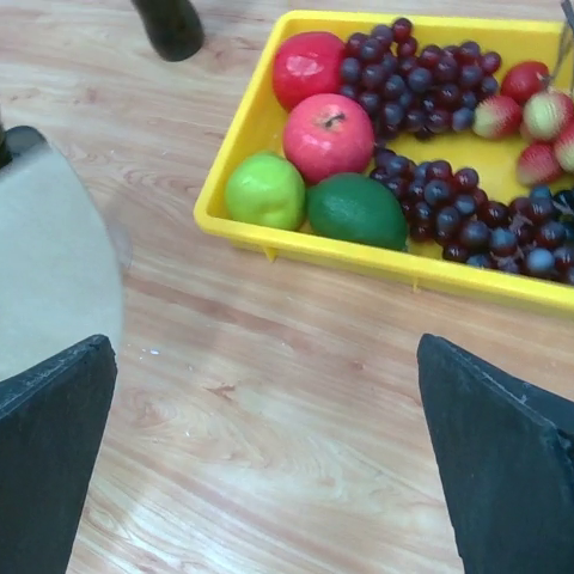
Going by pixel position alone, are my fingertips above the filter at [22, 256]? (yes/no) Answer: no
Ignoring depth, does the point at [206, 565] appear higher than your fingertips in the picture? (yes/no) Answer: no
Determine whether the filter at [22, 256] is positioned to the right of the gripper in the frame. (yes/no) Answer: no
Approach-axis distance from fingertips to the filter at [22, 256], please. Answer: 54 mm
